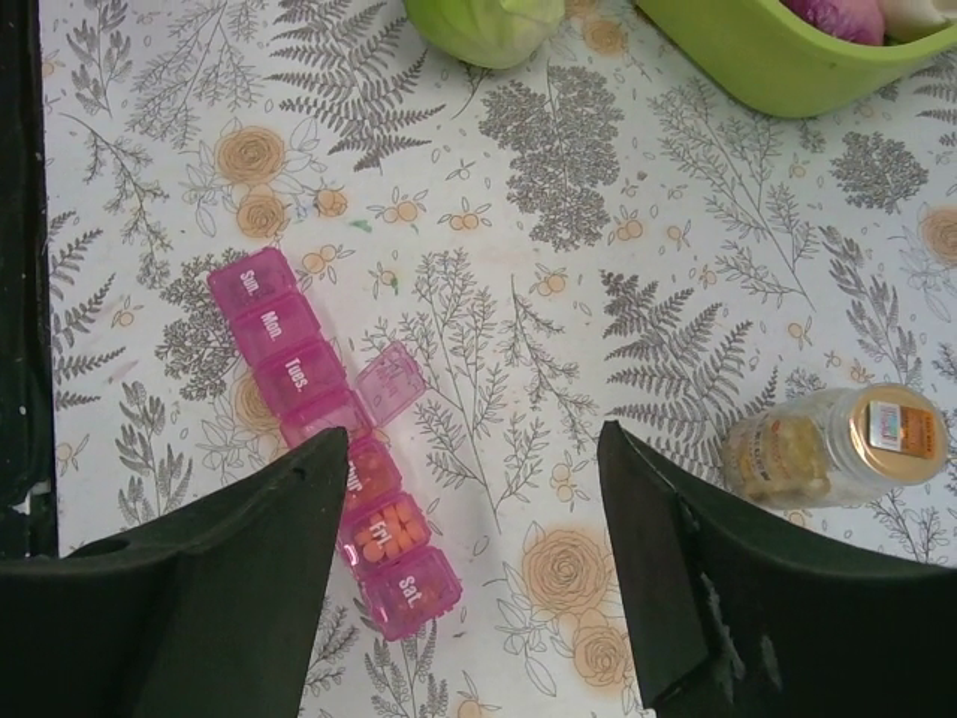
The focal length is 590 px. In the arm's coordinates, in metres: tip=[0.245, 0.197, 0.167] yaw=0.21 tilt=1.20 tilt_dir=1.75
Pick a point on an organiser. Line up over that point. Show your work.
Organiser: at (410, 587)
Where the gripper would land: (452, 500)
Gap right in the image ~ -0.019 m
Gap up in the image ~ -0.040 m
Image right, in the arm's axes = (cos(yaw), sin(yaw)) = (cos(0.21), sin(0.21)) = (0.978, 0.208)
Image up, in the arm's axes = (-sin(yaw), cos(yaw)) = (-0.208, 0.978)
Move = gap right * image right + gap up * image up = -0.019 * (0.978, 0.208) + (-0.040) * (-0.208, 0.978) = (-0.010, -0.043) m
New position = tip + move = (0.245, 0.197) + (-0.010, -0.043) = (0.235, 0.154) m
Length of the move = sqrt((-0.010)**2 + (-0.043)**2) = 0.044 m
Lined up before the move (within 0.02 m)? 0.044 >= 0.02, so no
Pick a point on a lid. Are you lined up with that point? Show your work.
Lid: at (899, 430)
Where the gripper would land: (452, 500)
Gap right in the image ~ 0.163 m
Gap up in the image ~ 0.017 m
Image right, in the arm's axes = (cos(yaw), sin(yaw)) = (cos(0.21), sin(0.21)) = (0.978, 0.208)
Image up, in the arm's axes = (-sin(yaw), cos(yaw)) = (-0.208, 0.978)
Move = gap right * image right + gap up * image up = 0.163 * (0.978, 0.208) + 0.017 * (-0.208, 0.978) = (0.156, 0.051) m
New position = tip + move = (0.245, 0.197) + (0.156, 0.051) = (0.401, 0.248) m
Length of the move = sqrt(0.156**2 + 0.051**2) = 0.164 m
Lined up (within 0.02 m)? 0.164 >= 0.02, so no
